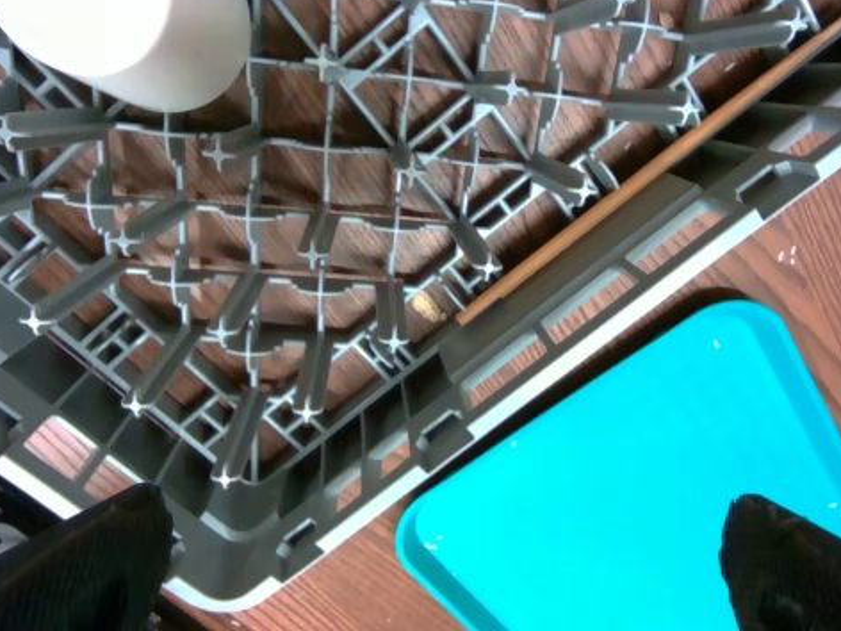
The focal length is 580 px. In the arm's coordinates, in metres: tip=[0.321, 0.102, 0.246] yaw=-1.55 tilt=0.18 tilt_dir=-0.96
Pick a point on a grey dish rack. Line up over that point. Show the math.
Grey dish rack: pixel (410, 257)
Where the gripper would land: (382, 224)
Offset right in the picture: about 0.016 m
Offset up in the picture: about -0.022 m
Picture right, in the arm's axes = (cos(yaw), sin(yaw)) = (cos(-1.55), sin(-1.55)) = (0.021, -1.000)
Picture up, in the arm's axes = (-sin(yaw), cos(yaw)) = (1.000, 0.021)
Move = offset right * picture right + offset up * picture up = 0.016 * (0.021, -1.000) + (-0.022) * (1.000, 0.021) = (-0.022, -0.016) m
New position = tip + move = (0.321, 0.102) + (-0.022, -0.016) = (0.299, 0.086) m
Length of the move = sqrt((-0.022)^2 + (-0.016)^2) = 0.027 m
Lined up already (within 0.02 m)? 0.027 >= 0.02, so no
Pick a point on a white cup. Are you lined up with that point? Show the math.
White cup: pixel (127, 32)
Where the gripper would land: (382, 224)
Offset right in the picture: about -0.081 m
Offset up in the picture: about 0.083 m
Picture right, in the arm's axes = (cos(yaw), sin(yaw)) = (cos(-1.55), sin(-1.55)) = (0.021, -1.000)
Picture up, in the arm's axes = (-sin(yaw), cos(yaw)) = (1.000, 0.021)
Move = offset right * picture right + offset up * picture up = -0.081 * (0.021, -1.000) + 0.083 * (1.000, 0.021) = (0.081, 0.083) m
New position = tip + move = (0.321, 0.102) + (0.081, 0.083) = (0.402, 0.185) m
Length of the move = sqrt(0.081^2 + 0.083^2) = 0.116 m
Lined up (within 0.02 m)? 0.116 >= 0.02, so no
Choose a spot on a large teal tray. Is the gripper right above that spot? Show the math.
Large teal tray: pixel (681, 489)
Where the gripper would land: (382, 224)
Offset right in the picture: about 0.214 m
Offset up in the picture: about -0.207 m
Picture right, in the arm's axes = (cos(yaw), sin(yaw)) = (cos(-1.55), sin(-1.55)) = (0.021, -1.000)
Picture up, in the arm's axes = (-sin(yaw), cos(yaw)) = (1.000, 0.021)
Move = offset right * picture right + offset up * picture up = 0.214 * (0.021, -1.000) + (-0.207) * (1.000, 0.021) = (-0.203, -0.218) m
New position = tip + move = (0.321, 0.102) + (-0.203, -0.218) = (0.118, -0.116) m
Length of the move = sqrt((-0.203)^2 + (-0.218)^2) = 0.298 m
Lined up (within 0.02 m)? 0.298 >= 0.02, so no
